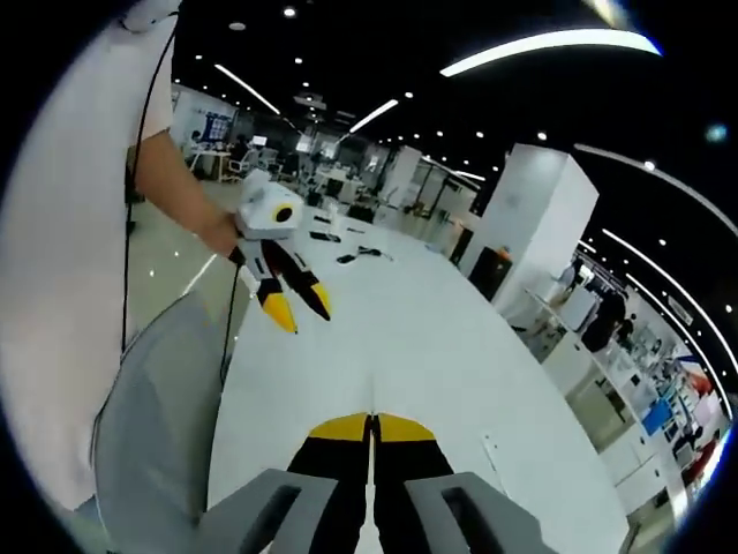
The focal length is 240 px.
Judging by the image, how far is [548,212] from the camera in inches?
81.28

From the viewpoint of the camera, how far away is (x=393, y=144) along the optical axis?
18.335ft

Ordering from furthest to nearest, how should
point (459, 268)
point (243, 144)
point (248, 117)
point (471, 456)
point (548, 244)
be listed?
point (248, 117)
point (243, 144)
point (459, 268)
point (548, 244)
point (471, 456)

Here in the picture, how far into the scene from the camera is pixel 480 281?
2.677 meters

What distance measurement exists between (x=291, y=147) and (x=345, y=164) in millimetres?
1540

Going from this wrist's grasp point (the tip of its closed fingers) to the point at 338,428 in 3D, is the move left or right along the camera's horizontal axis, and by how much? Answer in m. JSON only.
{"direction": "left", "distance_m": 0.024}

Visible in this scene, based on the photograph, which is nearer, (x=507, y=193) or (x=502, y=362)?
(x=502, y=362)

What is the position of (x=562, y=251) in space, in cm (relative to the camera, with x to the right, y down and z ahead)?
(246.3, -59.1, 237.0)

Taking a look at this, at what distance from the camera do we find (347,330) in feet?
2.183

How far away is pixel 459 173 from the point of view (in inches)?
218.03

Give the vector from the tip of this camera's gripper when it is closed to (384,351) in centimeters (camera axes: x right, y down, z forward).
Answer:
(2.7, 9.2, 51.9)

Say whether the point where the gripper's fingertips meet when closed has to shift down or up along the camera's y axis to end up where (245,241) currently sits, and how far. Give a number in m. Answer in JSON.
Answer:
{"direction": "up", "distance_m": 0.123}

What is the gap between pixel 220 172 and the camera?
3972 millimetres

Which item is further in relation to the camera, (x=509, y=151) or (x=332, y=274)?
(x=509, y=151)

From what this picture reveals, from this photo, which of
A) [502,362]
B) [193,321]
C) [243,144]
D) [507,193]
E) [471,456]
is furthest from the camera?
[243,144]

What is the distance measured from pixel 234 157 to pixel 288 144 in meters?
1.679

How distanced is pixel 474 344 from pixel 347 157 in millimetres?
6236

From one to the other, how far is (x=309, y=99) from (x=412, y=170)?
327.9 cm

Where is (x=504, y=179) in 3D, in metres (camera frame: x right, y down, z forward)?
(1.842, -1.617, 2.691)

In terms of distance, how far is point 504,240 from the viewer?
8.574 feet

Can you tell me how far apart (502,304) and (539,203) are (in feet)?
4.274

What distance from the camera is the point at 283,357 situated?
0.501m

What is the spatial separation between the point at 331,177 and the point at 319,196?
0.558m

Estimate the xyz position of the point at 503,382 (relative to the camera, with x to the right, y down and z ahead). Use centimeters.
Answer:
(45.3, 29.2, 70.5)

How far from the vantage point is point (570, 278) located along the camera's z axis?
3.214m

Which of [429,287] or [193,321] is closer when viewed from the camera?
[193,321]

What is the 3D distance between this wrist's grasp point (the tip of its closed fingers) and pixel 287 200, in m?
0.242
